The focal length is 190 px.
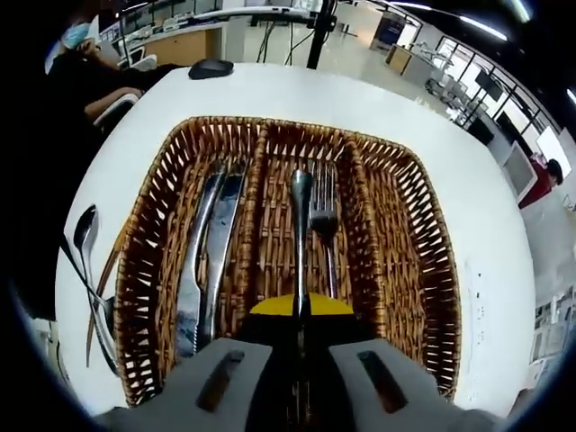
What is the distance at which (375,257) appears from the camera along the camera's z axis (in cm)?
11.7

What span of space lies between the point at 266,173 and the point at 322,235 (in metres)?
0.081

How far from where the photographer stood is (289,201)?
0.173 meters

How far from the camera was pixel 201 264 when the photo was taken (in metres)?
0.133

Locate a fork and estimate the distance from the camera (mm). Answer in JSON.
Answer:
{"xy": [322, 216], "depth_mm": 163}

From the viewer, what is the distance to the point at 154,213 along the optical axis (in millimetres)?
120

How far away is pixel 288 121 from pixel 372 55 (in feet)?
21.412

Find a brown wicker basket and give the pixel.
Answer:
[135, 270]

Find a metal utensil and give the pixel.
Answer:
[301, 225]

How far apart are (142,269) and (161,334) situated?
55 millimetres

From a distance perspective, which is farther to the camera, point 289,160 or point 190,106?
point 190,106

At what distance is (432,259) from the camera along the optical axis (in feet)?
0.476

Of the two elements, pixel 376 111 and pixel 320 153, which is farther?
pixel 376 111

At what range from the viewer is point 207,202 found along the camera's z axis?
0.158 metres

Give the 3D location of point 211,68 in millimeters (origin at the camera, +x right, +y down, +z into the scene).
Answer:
(-176, -285, 277)

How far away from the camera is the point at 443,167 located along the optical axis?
0.895 ft

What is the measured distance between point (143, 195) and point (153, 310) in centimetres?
9.1

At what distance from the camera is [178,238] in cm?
13.8

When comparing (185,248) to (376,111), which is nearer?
(185,248)

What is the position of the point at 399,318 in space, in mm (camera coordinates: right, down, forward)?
(91, 99, 134)
